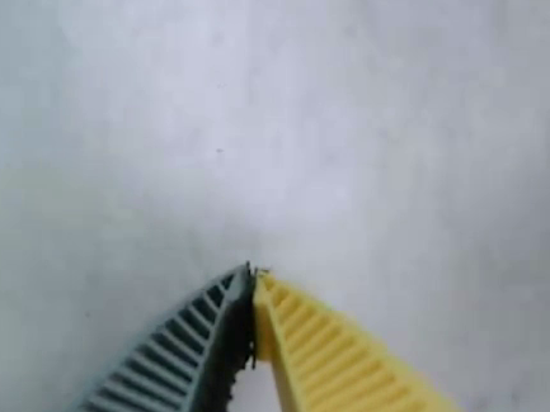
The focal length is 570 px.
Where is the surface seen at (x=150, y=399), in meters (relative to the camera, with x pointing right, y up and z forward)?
(-0.019, -0.030, 0.092)

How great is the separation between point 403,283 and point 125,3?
0.11 m

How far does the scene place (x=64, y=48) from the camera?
15.8cm

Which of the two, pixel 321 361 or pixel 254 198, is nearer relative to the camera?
pixel 321 361

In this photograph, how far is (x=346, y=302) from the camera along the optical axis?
0.466ft

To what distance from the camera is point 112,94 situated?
155 mm

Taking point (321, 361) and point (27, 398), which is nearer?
point (321, 361)

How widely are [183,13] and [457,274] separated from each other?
3.95 inches

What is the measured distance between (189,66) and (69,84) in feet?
0.11

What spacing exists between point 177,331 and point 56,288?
0.177 feet

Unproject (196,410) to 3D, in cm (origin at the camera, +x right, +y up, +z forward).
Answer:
(-1.2, -3.1, 8.9)

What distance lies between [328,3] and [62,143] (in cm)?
8.1

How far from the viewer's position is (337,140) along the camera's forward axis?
14.8 centimetres

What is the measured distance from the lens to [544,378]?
136 millimetres

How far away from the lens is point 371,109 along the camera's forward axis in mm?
148

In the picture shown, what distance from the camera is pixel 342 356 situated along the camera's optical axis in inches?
3.98

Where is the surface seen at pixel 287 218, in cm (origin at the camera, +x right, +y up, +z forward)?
(0.3, -0.3, 14.6)

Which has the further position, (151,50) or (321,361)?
(151,50)

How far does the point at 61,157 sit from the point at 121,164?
16mm

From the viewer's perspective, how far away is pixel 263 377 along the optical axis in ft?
0.46

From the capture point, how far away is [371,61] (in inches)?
5.90
